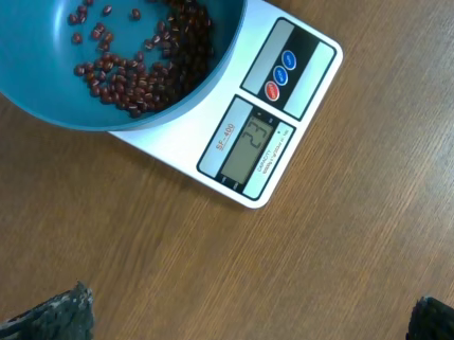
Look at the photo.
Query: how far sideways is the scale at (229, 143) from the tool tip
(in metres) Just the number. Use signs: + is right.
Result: -0.022
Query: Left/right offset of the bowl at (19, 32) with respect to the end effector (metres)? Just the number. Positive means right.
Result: -0.159
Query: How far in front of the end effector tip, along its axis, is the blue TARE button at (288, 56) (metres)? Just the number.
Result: 0.226
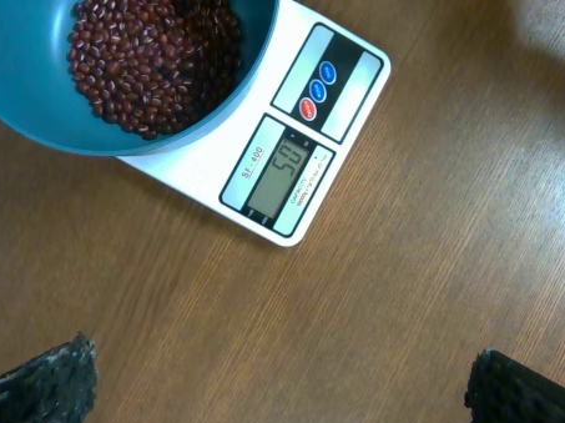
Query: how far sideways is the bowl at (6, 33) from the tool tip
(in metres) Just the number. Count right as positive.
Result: -0.160
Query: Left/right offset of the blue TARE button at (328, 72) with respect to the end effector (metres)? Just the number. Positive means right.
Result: +0.027
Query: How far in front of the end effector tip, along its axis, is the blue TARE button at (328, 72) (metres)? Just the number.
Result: 0.225
